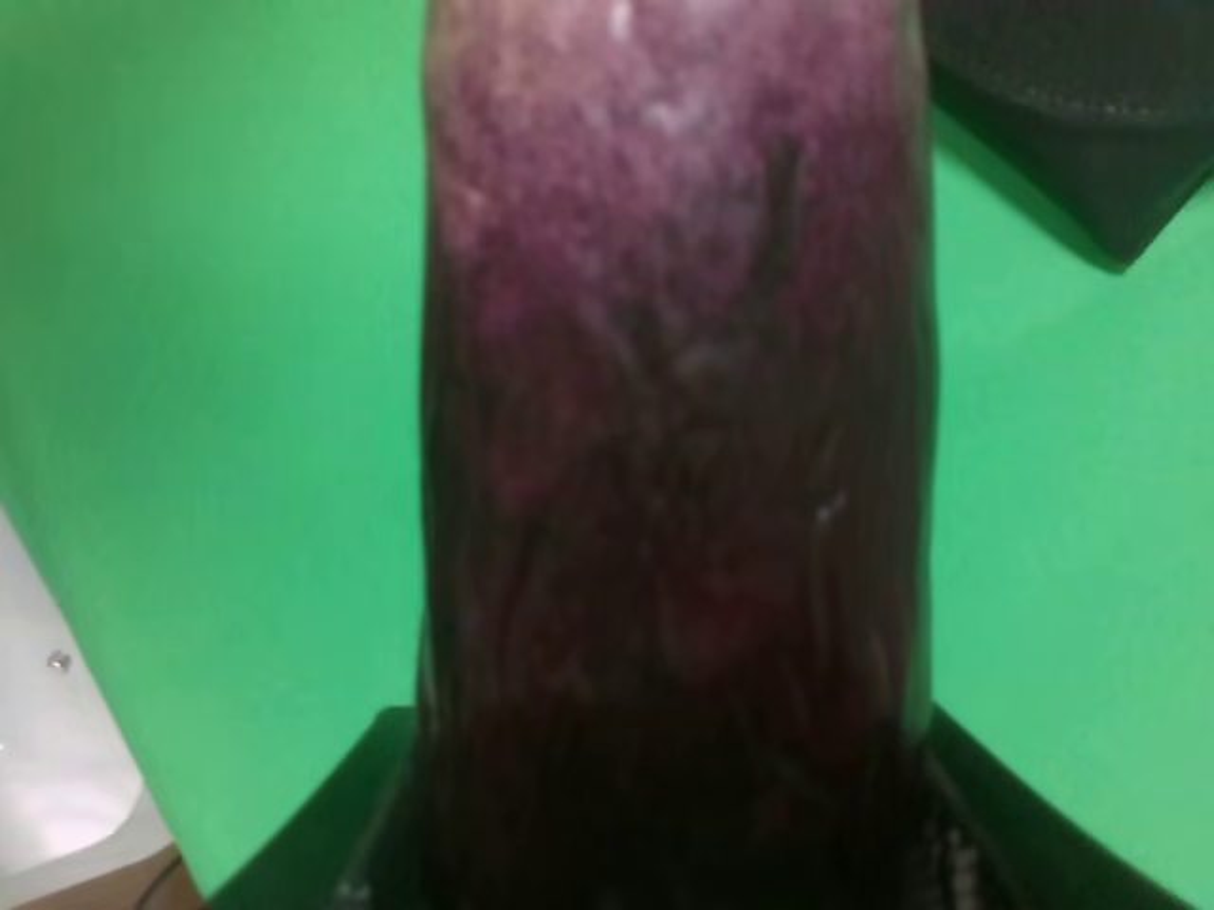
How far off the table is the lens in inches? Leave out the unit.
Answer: 11.1
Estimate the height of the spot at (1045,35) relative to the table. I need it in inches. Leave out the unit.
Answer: 1.1
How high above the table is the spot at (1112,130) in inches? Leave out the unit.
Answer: 1.0
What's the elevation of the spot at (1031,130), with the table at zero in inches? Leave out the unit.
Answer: 0.8
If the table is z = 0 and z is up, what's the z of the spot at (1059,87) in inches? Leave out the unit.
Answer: 1.0
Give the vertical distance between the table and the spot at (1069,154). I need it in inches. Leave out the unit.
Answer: 0.7
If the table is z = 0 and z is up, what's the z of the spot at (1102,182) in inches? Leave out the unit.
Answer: 0.6
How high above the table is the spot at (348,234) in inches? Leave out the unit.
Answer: 0.0
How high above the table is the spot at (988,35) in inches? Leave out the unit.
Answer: 1.1
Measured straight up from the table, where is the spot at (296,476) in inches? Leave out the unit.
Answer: 0.0
